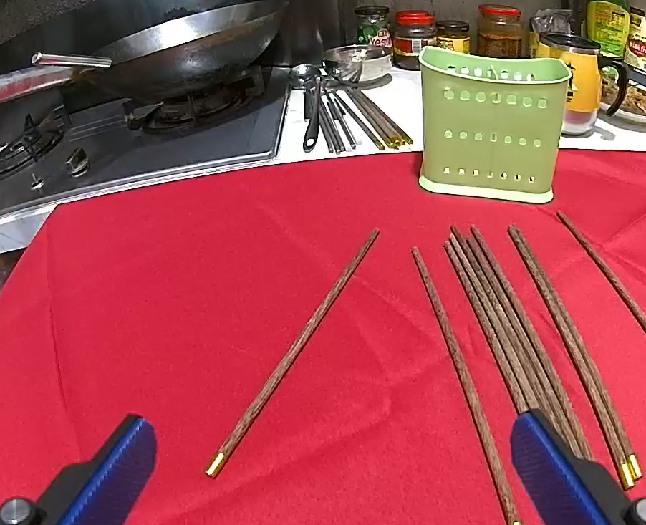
Query: Can you tell how far the surface at (122, 31) is from the camera in centimeters? Number only.
Result: 75.9
Query: What distance separates the surface at (367, 104) from the camera in centimeters? Number only.
Result: 64.7
Query: quick check: the surface at (286, 107) or the surface at (376, 170) closer to cam?
Result: surface at (376, 170)
